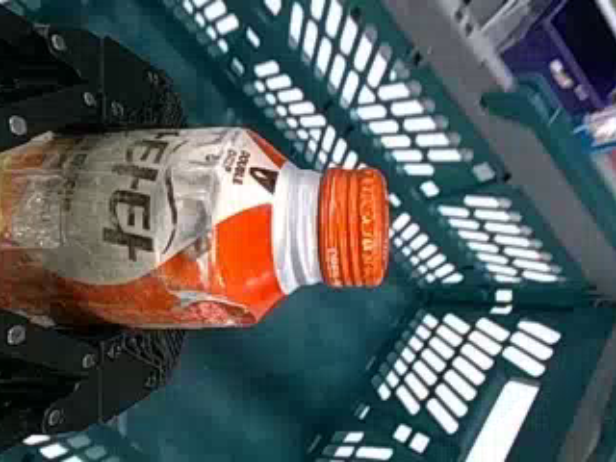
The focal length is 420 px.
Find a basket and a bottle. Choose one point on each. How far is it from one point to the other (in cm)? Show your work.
Basket: pixel (487, 360), depth ≈ 32.1 cm
Bottle: pixel (164, 228), depth ≈ 12.4 cm
Gap across the image ≈ 19.4 cm
Depth gap = 32.1 − 12.4 = 19.7 cm
Distance = √(gap across the image² + depth gap²) = √(19.4² + 19.7²) = 27.6 cm
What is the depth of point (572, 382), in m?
0.255
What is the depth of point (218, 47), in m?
0.352
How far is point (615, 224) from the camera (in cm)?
23.9
